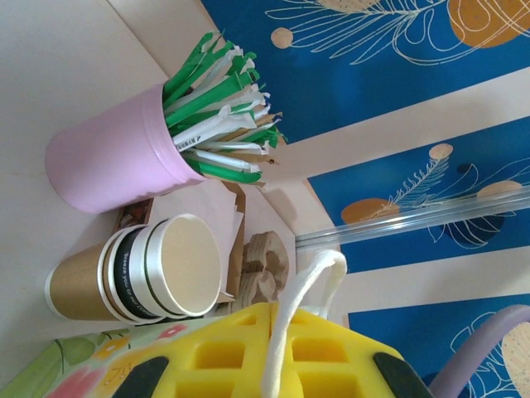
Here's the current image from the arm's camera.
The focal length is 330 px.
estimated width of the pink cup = 9.4 centimeters
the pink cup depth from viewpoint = 30.7 centimeters
